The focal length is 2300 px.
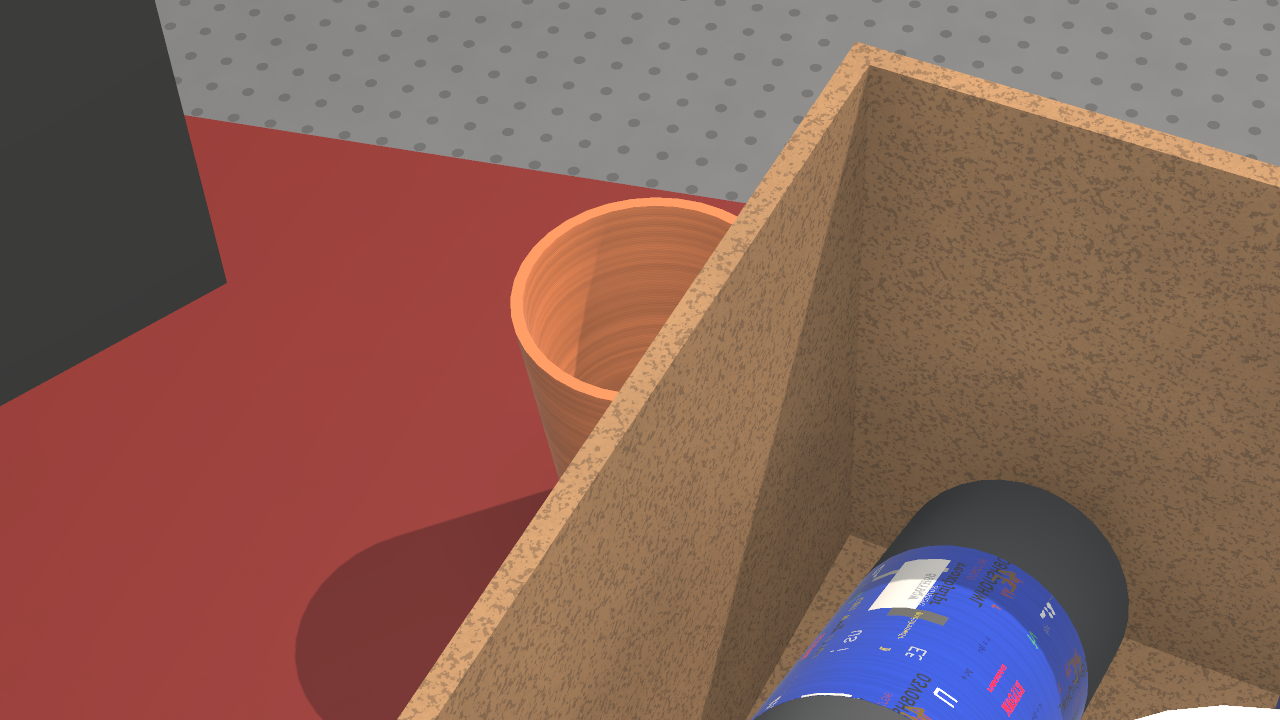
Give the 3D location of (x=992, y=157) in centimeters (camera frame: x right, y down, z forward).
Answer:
(7.6, -4.4, 49.9)

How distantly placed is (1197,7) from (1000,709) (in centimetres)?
135.7

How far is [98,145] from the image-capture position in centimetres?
44.3

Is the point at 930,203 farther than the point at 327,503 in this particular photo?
No

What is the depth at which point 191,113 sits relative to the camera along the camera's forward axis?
171.8 cm

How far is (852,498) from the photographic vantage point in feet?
2.000

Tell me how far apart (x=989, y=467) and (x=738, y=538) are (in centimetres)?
8.2

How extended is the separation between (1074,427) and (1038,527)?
2.6 centimetres

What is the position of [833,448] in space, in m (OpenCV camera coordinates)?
(0.048, 0.022, 0.576)

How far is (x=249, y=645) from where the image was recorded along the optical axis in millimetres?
610

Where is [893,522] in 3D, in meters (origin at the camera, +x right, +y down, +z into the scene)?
(0.067, 0.043, 0.609)

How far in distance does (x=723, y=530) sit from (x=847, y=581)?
10.9cm

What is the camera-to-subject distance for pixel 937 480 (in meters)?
0.587

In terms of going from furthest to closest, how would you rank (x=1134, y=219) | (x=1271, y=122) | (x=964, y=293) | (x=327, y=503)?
(x=1271, y=122) → (x=327, y=503) → (x=964, y=293) → (x=1134, y=219)

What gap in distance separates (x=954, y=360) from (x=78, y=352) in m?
0.206

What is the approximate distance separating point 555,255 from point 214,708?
0.148 meters

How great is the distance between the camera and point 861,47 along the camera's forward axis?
0.501m

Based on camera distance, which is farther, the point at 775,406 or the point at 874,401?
the point at 874,401

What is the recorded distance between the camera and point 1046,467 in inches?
22.17

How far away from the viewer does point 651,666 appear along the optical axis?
19.49 inches

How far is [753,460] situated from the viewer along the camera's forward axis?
1.689ft

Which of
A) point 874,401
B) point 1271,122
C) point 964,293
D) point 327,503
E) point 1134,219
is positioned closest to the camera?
point 1134,219

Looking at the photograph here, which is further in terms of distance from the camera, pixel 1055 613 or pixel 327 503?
pixel 327 503
